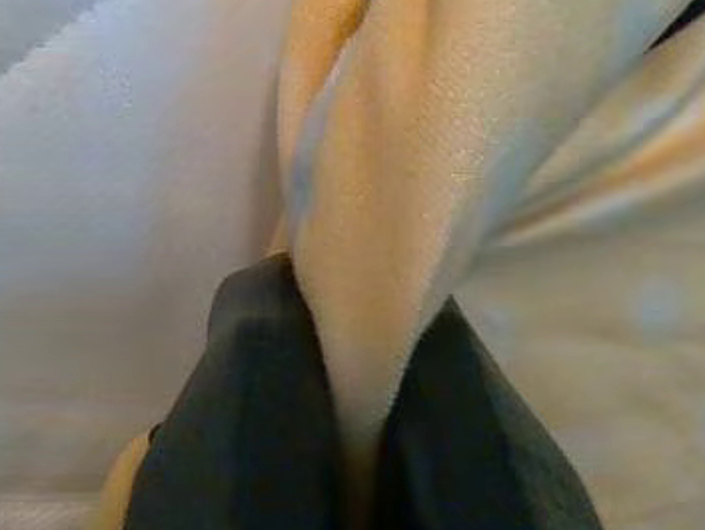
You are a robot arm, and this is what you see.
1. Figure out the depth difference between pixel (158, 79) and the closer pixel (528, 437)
Relative to pixel (528, 437), pixel (158, 79) is further back by 4 centimetres.
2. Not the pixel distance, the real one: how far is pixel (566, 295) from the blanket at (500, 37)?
The distance of pixel (566, 295) from the blanket at (500, 37) is about 5 centimetres.
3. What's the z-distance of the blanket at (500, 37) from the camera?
In this image, the depth of the blanket at (500, 37) is roughly 7 centimetres.
